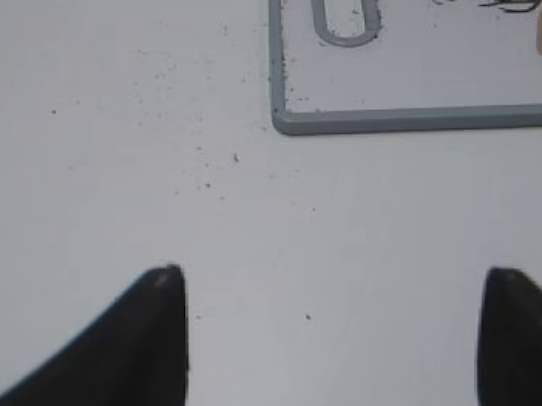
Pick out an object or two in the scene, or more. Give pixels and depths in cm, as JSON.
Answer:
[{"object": "board", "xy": [437, 91], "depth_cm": 42.7}]

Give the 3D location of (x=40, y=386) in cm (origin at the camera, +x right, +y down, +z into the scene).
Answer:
(-2.5, 2.0, 8.7)

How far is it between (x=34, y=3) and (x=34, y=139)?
113 millimetres

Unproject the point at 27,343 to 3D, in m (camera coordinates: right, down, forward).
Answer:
(-0.112, 0.064, 0.369)

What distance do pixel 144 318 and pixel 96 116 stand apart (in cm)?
35.4

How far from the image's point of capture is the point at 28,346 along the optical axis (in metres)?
0.368

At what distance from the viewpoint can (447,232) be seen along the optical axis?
15.05 inches

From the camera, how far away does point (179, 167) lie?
0.416 meters

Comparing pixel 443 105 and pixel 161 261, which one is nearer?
pixel 161 261

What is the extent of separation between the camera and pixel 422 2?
0.467 metres

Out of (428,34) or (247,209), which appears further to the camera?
(428,34)

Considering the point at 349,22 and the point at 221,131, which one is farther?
the point at 349,22

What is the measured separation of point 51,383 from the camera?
0.087m

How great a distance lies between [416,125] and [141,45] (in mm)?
177

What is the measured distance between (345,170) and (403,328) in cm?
9.3

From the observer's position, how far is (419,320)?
0.359m

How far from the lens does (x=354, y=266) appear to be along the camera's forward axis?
1.235ft

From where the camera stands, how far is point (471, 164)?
0.404 metres
